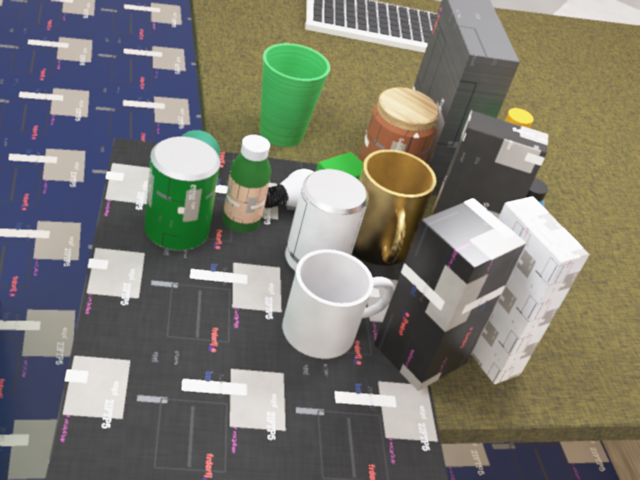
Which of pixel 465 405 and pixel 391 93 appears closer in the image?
pixel 465 405

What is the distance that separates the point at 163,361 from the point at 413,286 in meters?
0.26

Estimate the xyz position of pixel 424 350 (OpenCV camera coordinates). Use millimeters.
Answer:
(105, 111, 850)

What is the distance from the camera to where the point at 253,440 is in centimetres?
79.4

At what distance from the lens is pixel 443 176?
1.11 m

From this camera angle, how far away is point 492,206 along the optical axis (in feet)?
3.14

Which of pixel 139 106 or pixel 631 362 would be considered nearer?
pixel 631 362

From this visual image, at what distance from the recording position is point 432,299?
0.82 meters

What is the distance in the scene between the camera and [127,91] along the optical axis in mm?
2700

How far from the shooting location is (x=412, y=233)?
993 millimetres

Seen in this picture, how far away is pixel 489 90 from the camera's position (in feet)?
3.37

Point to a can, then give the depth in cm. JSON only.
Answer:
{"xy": [181, 193], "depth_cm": 89.7}

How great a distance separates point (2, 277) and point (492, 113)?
1.40 metres

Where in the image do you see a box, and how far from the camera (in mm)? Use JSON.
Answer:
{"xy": [447, 291], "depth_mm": 797}

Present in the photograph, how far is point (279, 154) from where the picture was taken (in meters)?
1.13

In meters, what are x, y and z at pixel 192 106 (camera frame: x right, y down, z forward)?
(-0.408, -0.427, 2.714)

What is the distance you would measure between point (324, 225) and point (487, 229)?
7.32 inches

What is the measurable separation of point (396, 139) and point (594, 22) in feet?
2.69

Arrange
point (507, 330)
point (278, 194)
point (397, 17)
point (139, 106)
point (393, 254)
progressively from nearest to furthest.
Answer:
1. point (507, 330)
2. point (393, 254)
3. point (278, 194)
4. point (397, 17)
5. point (139, 106)
